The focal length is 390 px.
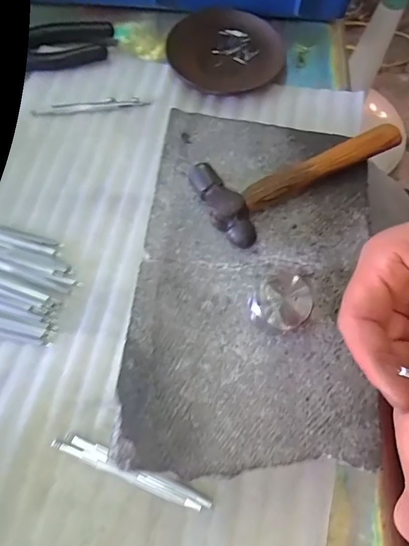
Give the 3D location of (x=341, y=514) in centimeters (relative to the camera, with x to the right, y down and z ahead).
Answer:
(8.8, 15.4, 25.1)

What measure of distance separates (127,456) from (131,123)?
0.29 metres

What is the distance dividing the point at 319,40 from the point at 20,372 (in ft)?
1.42

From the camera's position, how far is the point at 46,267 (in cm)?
30.5

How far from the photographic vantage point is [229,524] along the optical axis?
0.25 meters

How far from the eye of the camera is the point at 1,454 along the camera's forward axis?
0.26 m

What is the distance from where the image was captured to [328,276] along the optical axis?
0.26 m

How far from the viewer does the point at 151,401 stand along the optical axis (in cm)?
22.2

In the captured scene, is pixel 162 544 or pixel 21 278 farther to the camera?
pixel 21 278

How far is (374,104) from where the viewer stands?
45.80 inches

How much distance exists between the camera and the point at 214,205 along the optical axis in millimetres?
249

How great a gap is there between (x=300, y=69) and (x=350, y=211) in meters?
0.21

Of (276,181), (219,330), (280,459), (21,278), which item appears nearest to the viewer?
(280,459)

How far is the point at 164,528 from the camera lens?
246 mm

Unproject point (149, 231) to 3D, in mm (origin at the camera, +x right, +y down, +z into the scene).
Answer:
(-37, -28, 264)

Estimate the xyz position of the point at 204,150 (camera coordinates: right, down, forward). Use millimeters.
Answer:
(0, -90, 289)

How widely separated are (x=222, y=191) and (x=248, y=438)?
0.489 feet

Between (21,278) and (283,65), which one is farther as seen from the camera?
(283,65)

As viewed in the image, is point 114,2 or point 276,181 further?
point 114,2

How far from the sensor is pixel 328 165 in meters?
0.27

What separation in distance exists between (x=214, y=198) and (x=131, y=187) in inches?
4.54

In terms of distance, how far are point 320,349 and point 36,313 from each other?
202 millimetres

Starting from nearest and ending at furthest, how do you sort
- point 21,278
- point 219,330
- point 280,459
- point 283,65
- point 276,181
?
point 280,459, point 219,330, point 276,181, point 21,278, point 283,65
